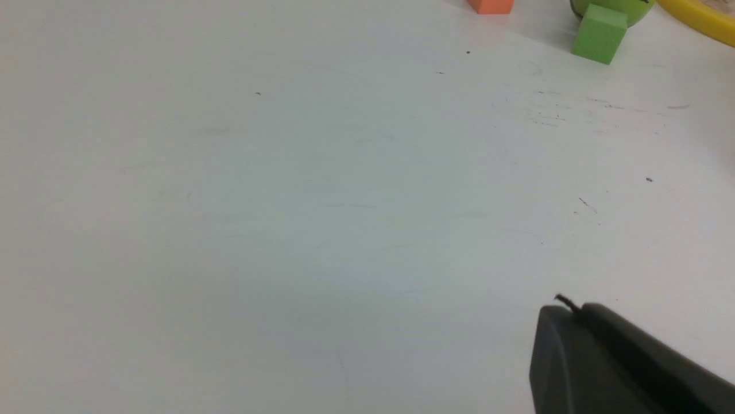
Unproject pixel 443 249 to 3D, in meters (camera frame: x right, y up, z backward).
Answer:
(0.039, -0.020, -0.279)

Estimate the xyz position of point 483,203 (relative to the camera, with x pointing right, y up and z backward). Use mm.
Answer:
(68, 6, -310)

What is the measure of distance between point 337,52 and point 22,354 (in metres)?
0.298

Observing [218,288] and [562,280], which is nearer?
[218,288]

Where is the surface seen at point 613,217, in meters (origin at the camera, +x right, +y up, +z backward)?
(0.148, -0.002, -0.317)

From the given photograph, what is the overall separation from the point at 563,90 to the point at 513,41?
79 millimetres

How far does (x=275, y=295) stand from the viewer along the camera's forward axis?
0.244 metres

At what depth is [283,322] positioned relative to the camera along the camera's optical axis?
235 mm

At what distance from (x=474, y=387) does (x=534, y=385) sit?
0.115 metres

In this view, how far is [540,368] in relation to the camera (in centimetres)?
11.1

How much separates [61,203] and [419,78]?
0.258 meters

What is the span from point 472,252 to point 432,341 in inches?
2.48

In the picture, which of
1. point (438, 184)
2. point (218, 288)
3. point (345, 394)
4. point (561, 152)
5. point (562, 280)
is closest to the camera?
point (345, 394)

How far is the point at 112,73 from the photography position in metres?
0.354

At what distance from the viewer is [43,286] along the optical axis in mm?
234

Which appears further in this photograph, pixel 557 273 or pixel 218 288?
pixel 557 273

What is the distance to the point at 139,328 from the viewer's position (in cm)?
22.4

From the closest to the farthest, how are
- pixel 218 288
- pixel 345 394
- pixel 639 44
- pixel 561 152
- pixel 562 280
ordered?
pixel 345 394 < pixel 218 288 < pixel 562 280 < pixel 561 152 < pixel 639 44

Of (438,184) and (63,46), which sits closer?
(438,184)

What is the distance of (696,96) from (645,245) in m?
0.219

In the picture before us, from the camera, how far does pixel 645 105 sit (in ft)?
1.376

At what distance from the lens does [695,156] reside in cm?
37.6

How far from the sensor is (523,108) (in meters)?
0.391
